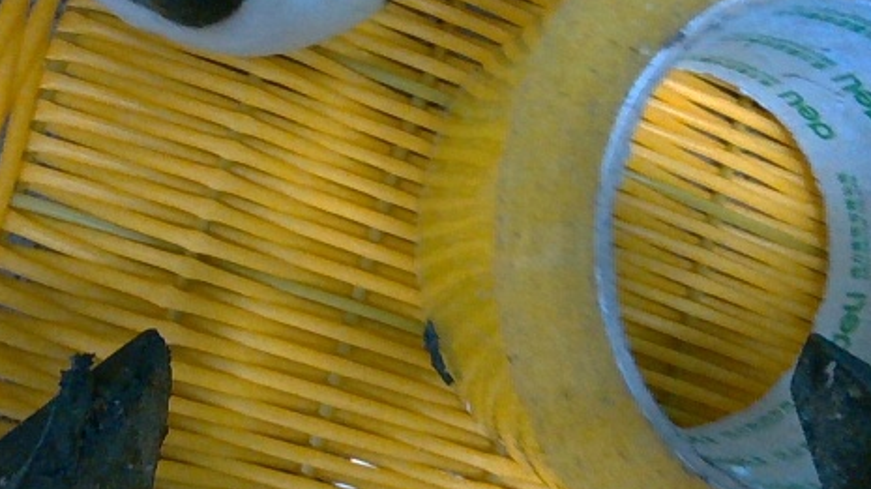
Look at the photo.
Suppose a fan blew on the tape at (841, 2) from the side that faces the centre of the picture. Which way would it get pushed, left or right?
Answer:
right
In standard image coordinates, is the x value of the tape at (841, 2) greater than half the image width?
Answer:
yes
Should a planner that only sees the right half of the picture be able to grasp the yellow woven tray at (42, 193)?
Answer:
no
